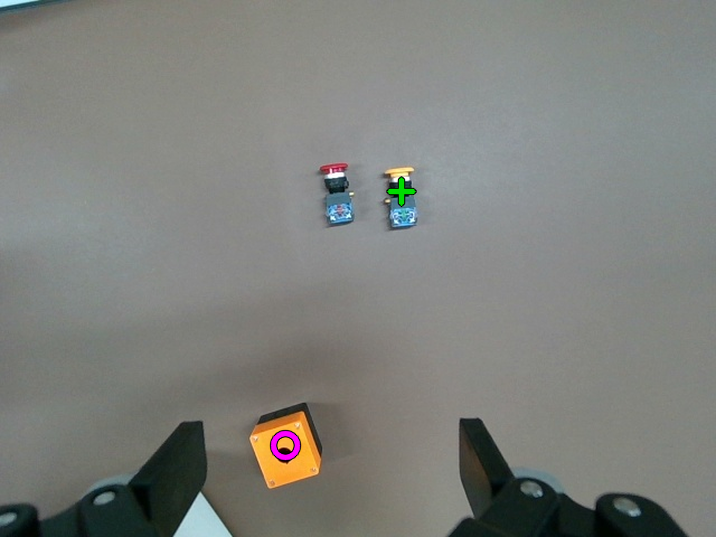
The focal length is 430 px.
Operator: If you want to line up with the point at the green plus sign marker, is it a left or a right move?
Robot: right
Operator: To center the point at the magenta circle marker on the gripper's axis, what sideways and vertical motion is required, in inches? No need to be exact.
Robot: 3 in to the left, 9 in down
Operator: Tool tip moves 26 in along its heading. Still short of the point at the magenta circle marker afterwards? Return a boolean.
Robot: false
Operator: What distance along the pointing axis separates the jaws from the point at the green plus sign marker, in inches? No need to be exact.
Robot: 17 in
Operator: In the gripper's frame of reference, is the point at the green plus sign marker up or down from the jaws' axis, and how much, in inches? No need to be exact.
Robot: 5 in up
